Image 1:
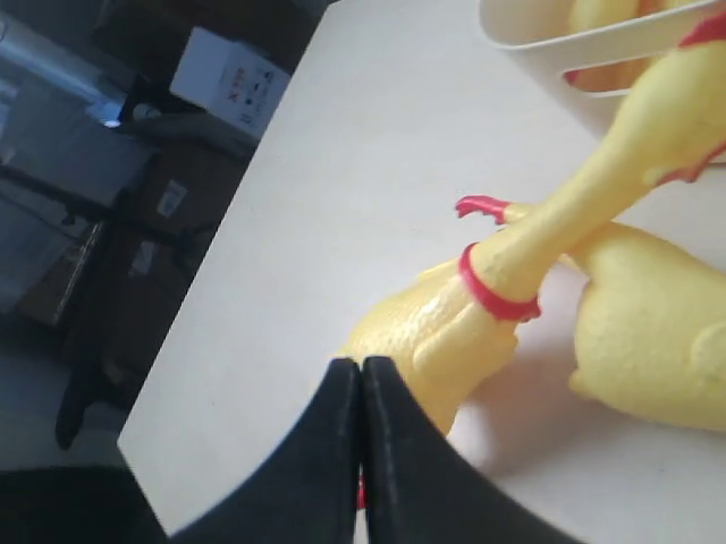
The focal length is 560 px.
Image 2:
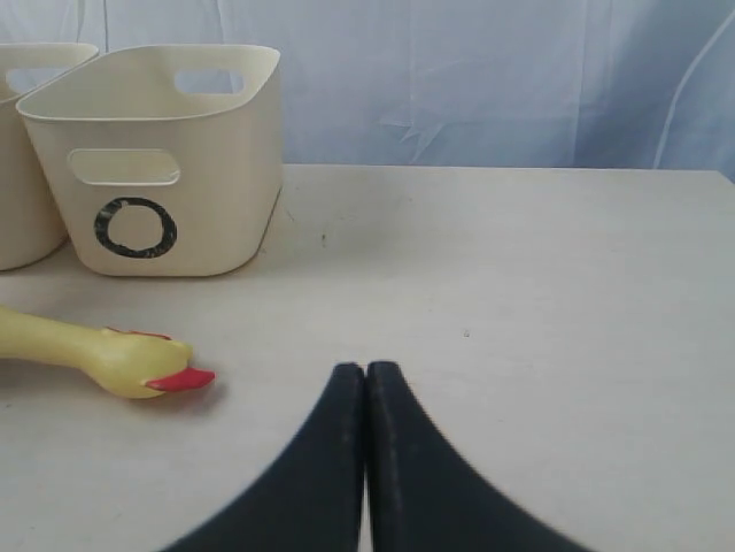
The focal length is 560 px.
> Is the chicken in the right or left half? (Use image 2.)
left
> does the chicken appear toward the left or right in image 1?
right
